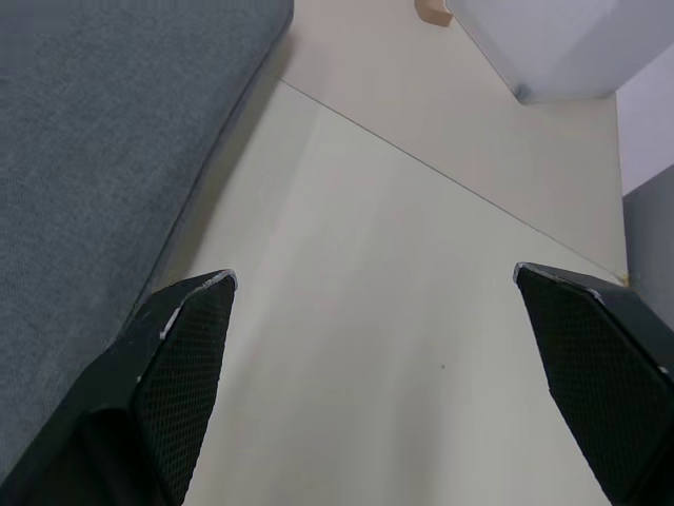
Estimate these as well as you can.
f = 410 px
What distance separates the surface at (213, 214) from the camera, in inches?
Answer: Around 8.9 inches
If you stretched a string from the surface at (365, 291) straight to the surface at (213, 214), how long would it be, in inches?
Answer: Around 3.8 inches
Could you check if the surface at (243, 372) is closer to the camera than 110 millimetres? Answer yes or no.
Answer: No
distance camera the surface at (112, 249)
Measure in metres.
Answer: Around 0.160 metres
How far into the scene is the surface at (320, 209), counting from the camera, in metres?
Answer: Around 0.258 metres
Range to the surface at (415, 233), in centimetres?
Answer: Around 27.8 centimetres
